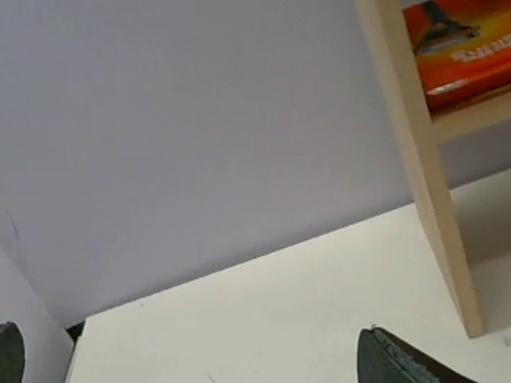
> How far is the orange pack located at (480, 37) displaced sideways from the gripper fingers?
Around 201mm right.
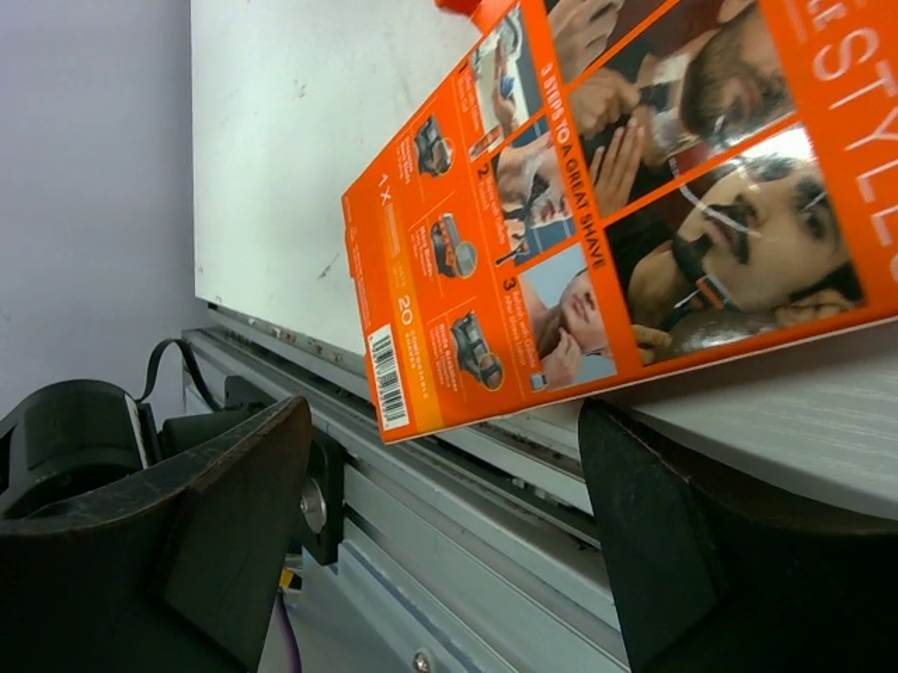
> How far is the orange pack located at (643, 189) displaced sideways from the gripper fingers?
Around 42mm right.
